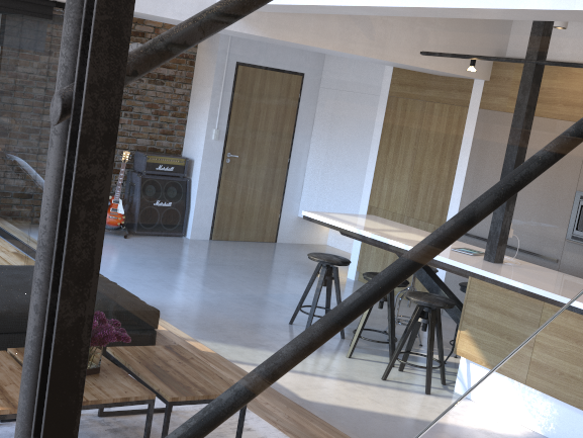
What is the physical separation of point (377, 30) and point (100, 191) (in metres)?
0.27

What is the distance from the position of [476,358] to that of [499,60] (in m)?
0.29

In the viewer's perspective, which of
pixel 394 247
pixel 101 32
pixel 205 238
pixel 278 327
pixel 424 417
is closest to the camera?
pixel 101 32

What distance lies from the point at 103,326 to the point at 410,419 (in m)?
0.35

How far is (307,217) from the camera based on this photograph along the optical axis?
2.40 ft

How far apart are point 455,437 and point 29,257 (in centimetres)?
343

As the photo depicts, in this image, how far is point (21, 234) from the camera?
6.71 meters

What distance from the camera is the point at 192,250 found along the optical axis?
2.20 feet

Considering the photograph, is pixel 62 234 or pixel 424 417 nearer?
pixel 62 234

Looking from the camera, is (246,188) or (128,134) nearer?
(128,134)

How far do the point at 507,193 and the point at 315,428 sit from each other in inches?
11.4

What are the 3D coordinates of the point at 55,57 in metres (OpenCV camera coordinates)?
(-1.75, -1.20, 6.56)

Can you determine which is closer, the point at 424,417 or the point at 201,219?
the point at 201,219

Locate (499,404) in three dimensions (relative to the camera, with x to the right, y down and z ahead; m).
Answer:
(1.38, 1.23, 6.06)

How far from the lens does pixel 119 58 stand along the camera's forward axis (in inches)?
23.6

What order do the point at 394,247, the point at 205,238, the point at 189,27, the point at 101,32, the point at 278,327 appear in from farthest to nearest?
1. the point at 394,247
2. the point at 278,327
3. the point at 205,238
4. the point at 189,27
5. the point at 101,32

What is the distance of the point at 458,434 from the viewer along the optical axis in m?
5.52

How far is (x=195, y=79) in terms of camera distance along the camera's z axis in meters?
0.64

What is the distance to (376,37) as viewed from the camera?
73 cm

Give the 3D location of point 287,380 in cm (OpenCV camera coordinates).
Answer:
(0, 14, 76)

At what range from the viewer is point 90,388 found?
64cm

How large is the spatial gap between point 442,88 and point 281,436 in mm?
330

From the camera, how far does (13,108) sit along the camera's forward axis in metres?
6.53
